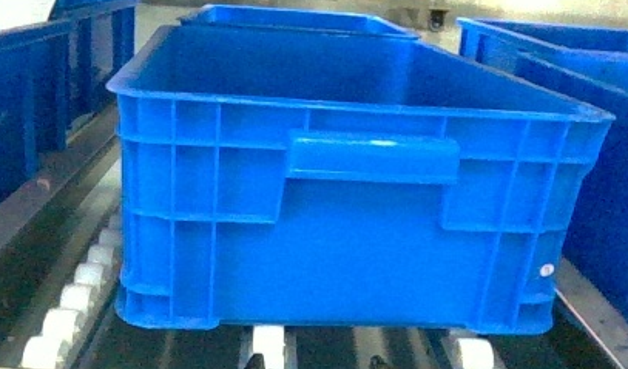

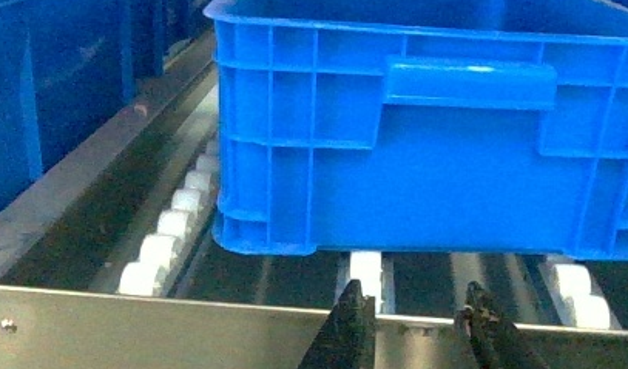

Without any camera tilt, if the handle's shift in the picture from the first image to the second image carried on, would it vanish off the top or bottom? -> top
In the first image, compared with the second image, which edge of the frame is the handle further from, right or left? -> right
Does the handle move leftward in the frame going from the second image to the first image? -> yes
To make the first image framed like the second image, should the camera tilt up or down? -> down
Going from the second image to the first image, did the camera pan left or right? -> right
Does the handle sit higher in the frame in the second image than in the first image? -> yes
